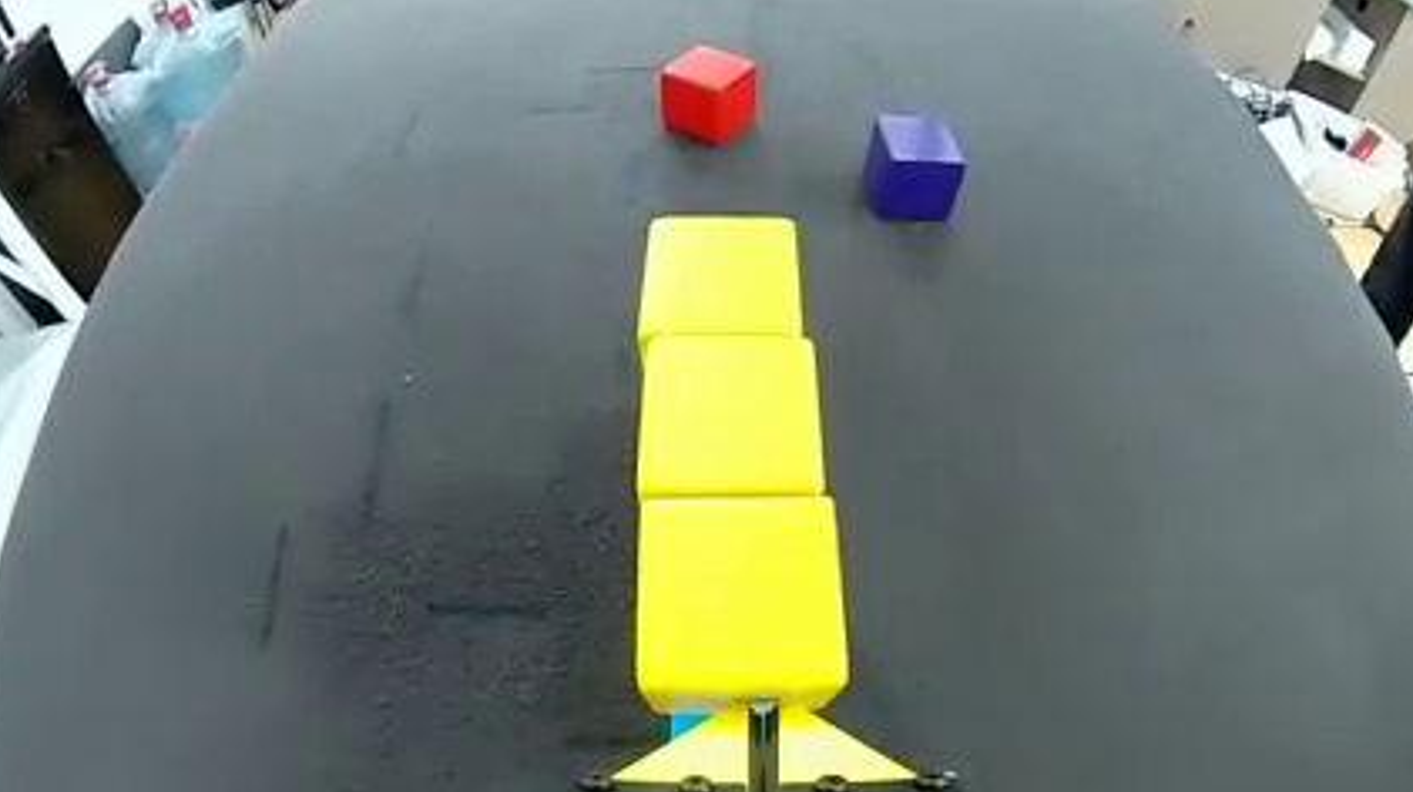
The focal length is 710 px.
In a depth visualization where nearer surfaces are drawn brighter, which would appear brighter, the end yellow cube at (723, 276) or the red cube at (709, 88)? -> the end yellow cube
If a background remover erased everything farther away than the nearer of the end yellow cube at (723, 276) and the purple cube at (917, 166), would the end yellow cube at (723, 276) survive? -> yes
